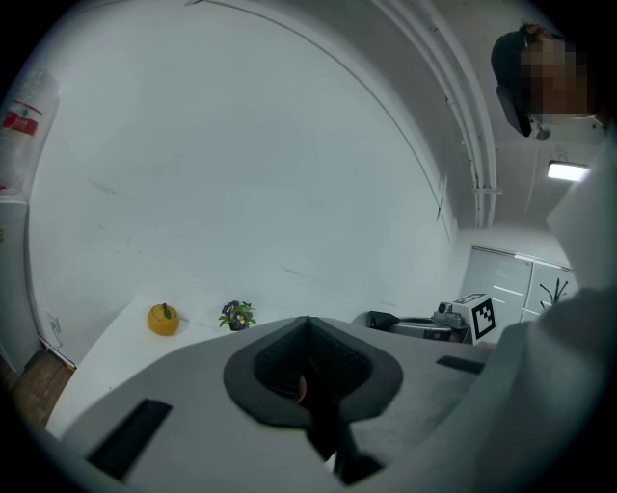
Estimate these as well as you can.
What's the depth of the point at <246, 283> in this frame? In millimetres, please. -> 475
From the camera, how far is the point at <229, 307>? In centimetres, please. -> 42.5
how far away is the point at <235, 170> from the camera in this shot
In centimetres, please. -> 40.7
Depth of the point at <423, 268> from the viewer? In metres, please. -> 1.166
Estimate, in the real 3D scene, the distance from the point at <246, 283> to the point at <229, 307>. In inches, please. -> 3.8
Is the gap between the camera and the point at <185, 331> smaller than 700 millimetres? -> yes
